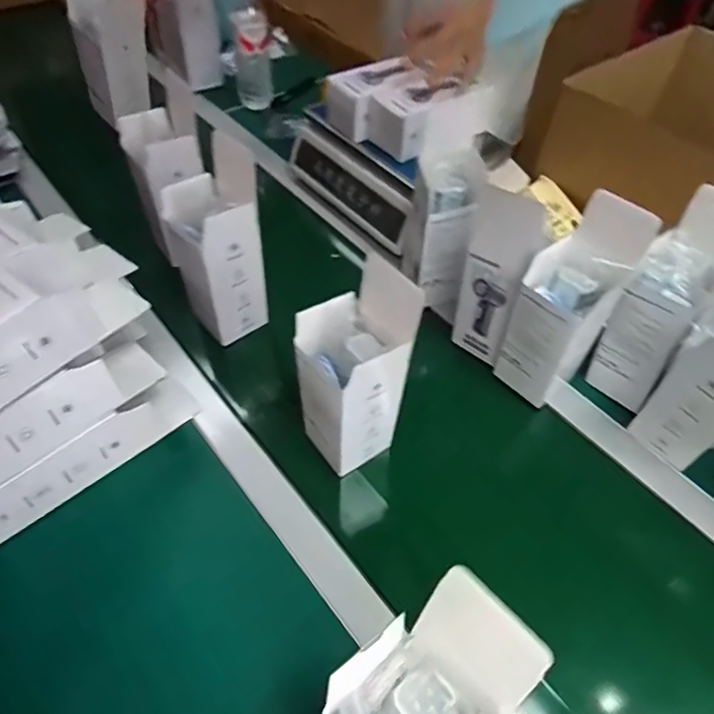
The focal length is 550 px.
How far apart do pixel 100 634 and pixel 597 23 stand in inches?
86.47

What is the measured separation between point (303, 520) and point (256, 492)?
8.0 centimetres

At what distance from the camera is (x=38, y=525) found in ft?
1.85

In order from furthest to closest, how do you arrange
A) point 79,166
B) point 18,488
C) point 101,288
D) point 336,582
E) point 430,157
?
point 79,166, point 336,582, point 430,157, point 101,288, point 18,488

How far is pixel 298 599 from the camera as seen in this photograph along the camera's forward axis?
0.72 metres

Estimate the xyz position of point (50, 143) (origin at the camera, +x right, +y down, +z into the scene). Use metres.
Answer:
(-0.558, -0.390, 1.007)

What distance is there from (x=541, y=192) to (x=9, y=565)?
884 mm

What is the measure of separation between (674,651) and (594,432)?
29.3 centimetres

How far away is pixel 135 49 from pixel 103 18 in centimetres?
5.5

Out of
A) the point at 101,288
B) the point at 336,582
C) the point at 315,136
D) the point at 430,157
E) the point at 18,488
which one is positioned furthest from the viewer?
the point at 315,136

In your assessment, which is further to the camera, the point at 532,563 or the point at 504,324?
the point at 532,563

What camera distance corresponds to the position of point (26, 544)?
1.844 ft

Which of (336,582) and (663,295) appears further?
(336,582)

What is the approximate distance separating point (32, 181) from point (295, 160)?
0.48 metres

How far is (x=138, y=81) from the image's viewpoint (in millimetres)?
885

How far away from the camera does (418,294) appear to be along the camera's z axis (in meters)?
0.46

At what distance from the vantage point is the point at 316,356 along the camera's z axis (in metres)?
0.53

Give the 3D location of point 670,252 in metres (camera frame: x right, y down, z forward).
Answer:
(0.319, -0.107, 0.564)

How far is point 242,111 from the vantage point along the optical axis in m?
1.09

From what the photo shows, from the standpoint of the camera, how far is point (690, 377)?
54.5 centimetres

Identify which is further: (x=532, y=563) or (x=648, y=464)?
(x=532, y=563)

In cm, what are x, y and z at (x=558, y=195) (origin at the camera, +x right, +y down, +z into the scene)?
(33.3, -26.8, 91.5)

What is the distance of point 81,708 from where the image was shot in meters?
0.61
